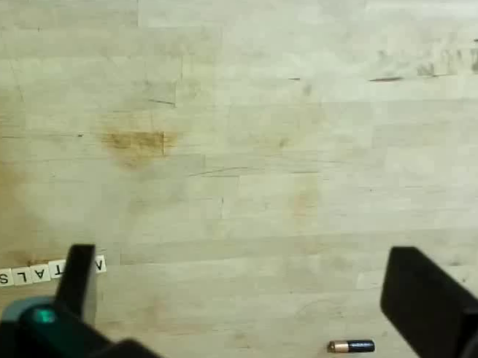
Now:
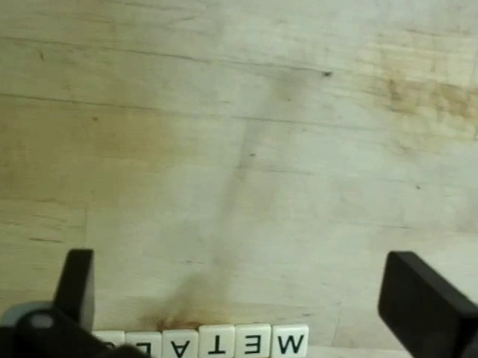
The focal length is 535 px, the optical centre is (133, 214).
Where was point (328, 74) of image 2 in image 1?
[80, 135]
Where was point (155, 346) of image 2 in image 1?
[27, 273]
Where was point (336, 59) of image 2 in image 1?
[82, 128]
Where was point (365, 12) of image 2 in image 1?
[90, 106]
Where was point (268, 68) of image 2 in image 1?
[51, 137]
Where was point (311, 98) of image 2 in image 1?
[75, 147]
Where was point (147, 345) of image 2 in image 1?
[23, 273]
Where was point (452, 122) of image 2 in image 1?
[148, 149]
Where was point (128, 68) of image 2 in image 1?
out of view
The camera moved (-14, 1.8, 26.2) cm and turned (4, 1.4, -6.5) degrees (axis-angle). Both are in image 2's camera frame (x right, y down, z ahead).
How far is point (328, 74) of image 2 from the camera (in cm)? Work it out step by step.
Match in image 1: (80, 135)
Lens distortion: small
Without the rotation = (80, 135) rotated by (-4, -1.4, 6.5) degrees = (74, 166)
Disparity in x = 74 - 328 = -254 px
Pixels from centre = 74 - 133 = -59 px
Depth = (focal length * move right - pixels from centre * move ahead) / disparity = (535 * (-14) - (-59) * 26.2) / (-254) = (-7490 - (-1545.8)) / (-254) = -5944.2 / (-254) = 23.4 cm
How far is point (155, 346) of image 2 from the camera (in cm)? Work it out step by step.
Match in image 1: (27, 273)
Lens distortion: small
Without the rotation = (27, 273) rotated by (-4, -1.4, 6.5) degrees = (4, 298)
Disparity in x = 4 - 155 = -151 px
Pixels from centre = 4 - 133 = -129 px
Depth = (focal length * move right - pixels from centre * move ahead) / disparity = (535 * (-14) - (-129) * 26.2) / (-151) = (-7490 - (-3379.8)) / (-151) = -4110.2 / (-151) = 27.2 cm
